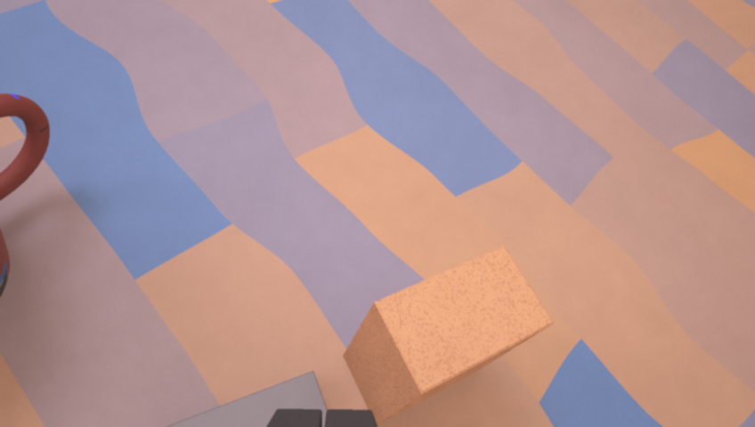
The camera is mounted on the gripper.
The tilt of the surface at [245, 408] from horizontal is 0°.
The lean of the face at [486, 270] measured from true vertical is 90°.
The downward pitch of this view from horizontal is 59°.
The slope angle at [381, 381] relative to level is 90°.
